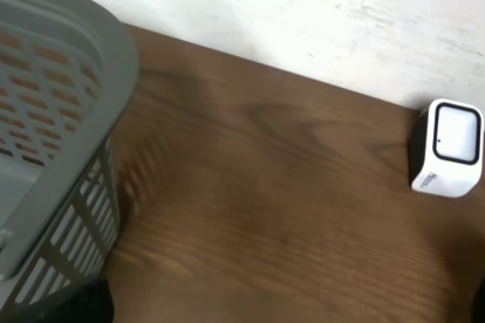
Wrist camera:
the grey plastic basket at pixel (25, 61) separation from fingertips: 33.0 centimeters
